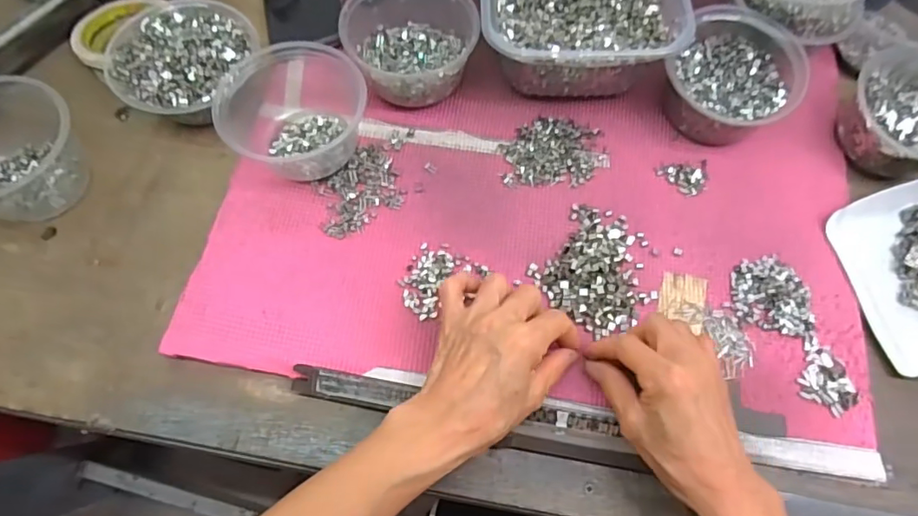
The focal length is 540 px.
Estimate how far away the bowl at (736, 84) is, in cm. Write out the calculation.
Endpoints: (666, 74), (809, 74)
Actual size ~ 12.4 cm
Size in pixels = 809 - 666 = 143 px
Distance from the camera = focal length * actual size / size in pixels = 540 * 12.4 / 143 = 46.8 cm
